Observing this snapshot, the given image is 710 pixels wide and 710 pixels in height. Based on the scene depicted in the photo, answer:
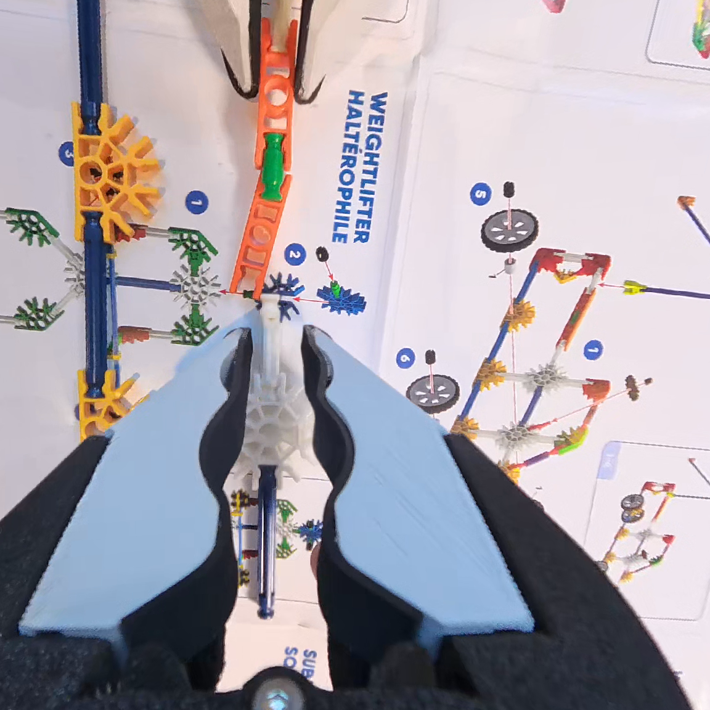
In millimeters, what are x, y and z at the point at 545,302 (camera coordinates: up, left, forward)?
(16, -59, 177)

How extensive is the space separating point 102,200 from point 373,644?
0.13 meters

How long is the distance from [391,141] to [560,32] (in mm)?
60

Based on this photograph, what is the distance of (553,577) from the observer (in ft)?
0.24

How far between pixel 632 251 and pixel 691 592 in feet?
0.42

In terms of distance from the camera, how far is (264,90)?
13.9 centimetres

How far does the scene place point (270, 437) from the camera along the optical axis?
0.16 m

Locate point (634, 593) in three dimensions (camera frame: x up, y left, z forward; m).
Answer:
(-0.090, -0.100, 0.197)

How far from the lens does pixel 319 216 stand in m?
0.16

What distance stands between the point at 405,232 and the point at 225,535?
119 mm

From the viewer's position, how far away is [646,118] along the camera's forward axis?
177 millimetres

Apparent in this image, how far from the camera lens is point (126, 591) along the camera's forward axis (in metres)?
0.06

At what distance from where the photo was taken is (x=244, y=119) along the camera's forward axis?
14.9 centimetres

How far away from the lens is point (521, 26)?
0.17m

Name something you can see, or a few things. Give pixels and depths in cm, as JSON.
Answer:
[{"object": "white snowflake connector", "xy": [272, 424], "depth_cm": 15.6}, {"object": "white rod stub", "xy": [268, 312], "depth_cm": 15.3}, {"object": "long blue rod", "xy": [89, 36], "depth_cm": 13.3}]
